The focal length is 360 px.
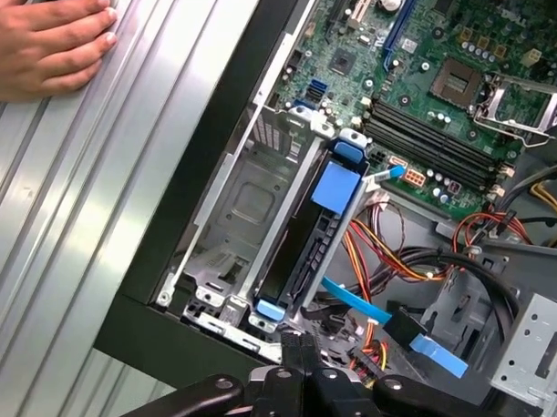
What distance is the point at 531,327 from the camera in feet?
0.69

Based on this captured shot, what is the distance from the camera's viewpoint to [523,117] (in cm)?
35.5

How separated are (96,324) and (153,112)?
23.2 cm

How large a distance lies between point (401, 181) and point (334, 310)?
0.14 metres

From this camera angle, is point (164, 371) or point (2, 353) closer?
point (164, 371)

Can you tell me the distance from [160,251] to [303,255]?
0.08 metres

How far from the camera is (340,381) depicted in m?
0.10

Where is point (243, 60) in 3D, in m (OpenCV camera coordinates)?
(-0.019, -0.082, 0.199)

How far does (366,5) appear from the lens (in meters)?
0.34

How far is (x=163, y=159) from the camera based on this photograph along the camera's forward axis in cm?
37.6

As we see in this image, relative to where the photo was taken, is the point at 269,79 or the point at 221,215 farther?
the point at 221,215

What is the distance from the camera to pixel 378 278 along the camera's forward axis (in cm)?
30.6

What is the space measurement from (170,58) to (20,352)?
0.35m

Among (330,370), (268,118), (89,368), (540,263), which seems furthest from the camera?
(89,368)

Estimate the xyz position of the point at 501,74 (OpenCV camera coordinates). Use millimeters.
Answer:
(218, -131, 352)

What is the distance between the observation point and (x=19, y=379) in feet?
1.22

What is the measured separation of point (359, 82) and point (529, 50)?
16.9cm

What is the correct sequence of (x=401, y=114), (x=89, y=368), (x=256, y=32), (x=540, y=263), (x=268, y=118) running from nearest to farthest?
(x=256, y=32), (x=268, y=118), (x=540, y=263), (x=401, y=114), (x=89, y=368)

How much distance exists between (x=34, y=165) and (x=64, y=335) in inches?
7.18

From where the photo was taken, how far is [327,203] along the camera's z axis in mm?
215

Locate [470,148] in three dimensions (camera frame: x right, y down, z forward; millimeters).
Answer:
(188, -58, 351)

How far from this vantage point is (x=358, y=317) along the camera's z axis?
0.37m

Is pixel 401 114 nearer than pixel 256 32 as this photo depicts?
No
